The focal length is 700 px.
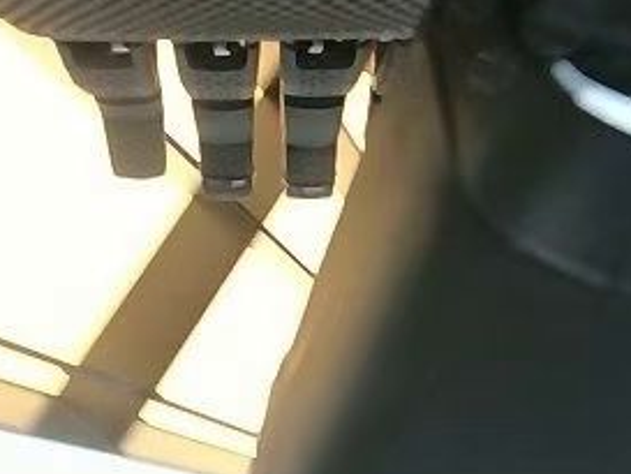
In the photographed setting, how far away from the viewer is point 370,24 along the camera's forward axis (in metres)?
0.078

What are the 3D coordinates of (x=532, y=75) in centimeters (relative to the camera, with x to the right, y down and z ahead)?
(1.5, -1.1, 4.8)

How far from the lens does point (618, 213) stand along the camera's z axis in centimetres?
4.7

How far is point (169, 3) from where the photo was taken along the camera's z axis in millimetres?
73

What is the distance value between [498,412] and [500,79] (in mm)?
25

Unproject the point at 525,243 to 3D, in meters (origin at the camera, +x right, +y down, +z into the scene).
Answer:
(0.014, 0.001, 0.049)

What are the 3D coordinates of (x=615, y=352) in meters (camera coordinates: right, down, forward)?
(0.021, 0.008, 0.051)

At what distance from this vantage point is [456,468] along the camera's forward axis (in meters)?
0.058

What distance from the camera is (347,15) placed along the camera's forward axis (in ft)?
0.246

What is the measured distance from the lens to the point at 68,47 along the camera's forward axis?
0.116m

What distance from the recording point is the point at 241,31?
81 millimetres

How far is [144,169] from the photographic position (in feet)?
0.506

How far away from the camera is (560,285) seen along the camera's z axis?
0.049 m

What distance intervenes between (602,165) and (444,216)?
0.035 feet
